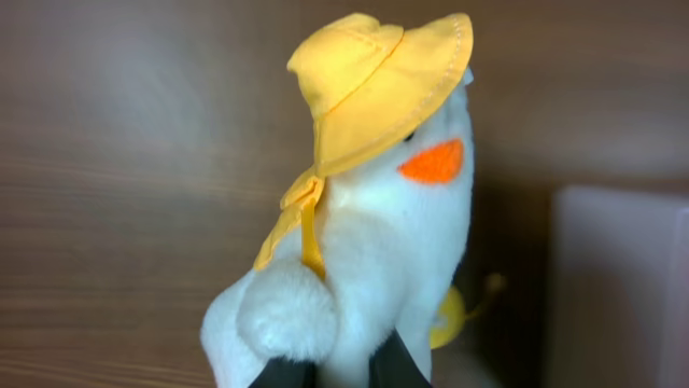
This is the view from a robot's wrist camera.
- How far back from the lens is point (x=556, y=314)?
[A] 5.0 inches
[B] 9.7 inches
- B
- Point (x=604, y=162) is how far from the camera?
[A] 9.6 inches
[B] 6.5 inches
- A
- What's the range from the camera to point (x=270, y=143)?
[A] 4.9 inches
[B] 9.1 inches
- B
